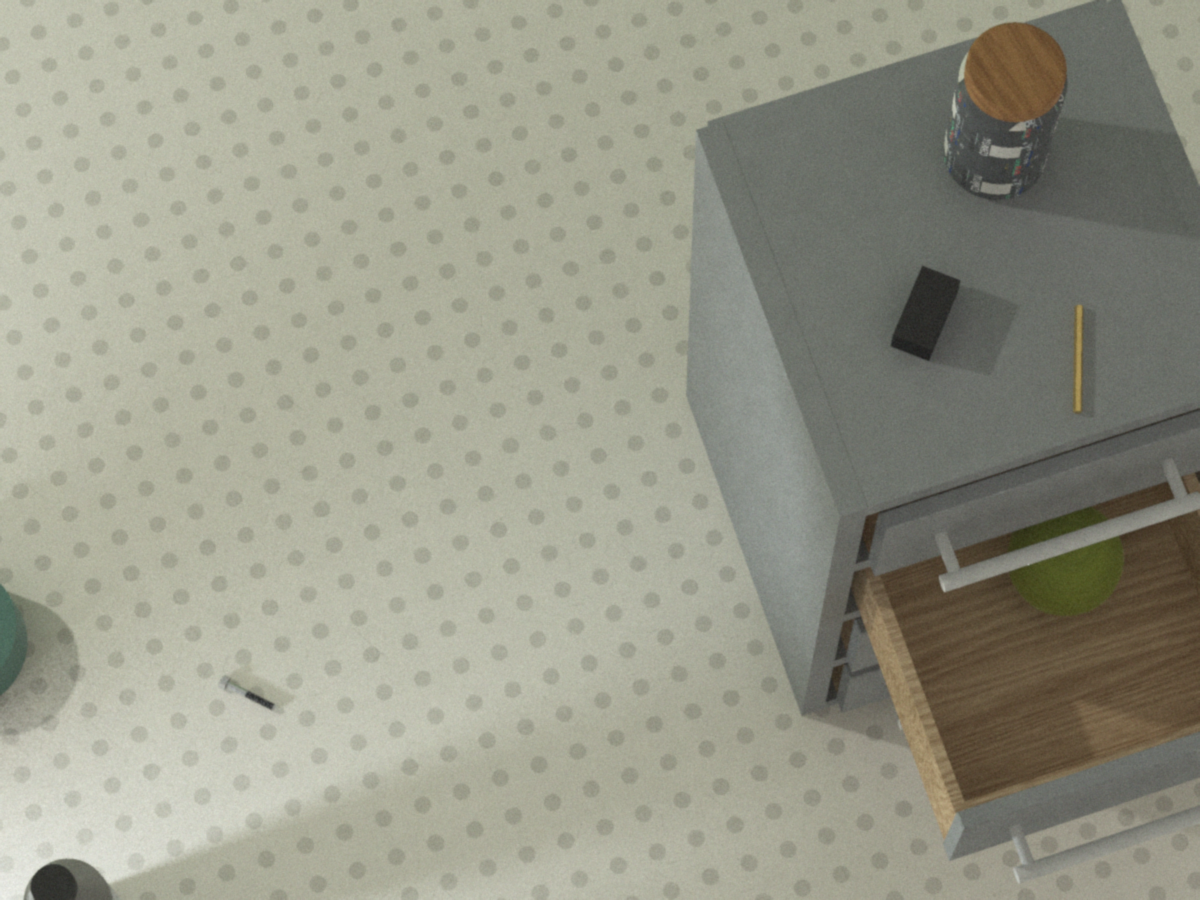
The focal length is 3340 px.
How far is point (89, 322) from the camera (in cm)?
257.8
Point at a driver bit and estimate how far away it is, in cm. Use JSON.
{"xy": [1078, 359], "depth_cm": 201.8}
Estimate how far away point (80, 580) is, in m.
2.514
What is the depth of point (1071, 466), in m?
2.022
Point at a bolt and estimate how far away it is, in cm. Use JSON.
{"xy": [244, 692], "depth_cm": 247.8}
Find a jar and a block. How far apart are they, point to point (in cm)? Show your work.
Jar: at (1005, 111), depth ≈ 193.3 cm
Block: at (925, 313), depth ≈ 201.2 cm
Gap in the image plane ≈ 12.0 cm
Depth gap = 201.2 - 193.3 = 7.9 cm
Total distance = √(gap in the image plane² + depth gap²) = √(12.0² + 7.9²) = 14.4 cm
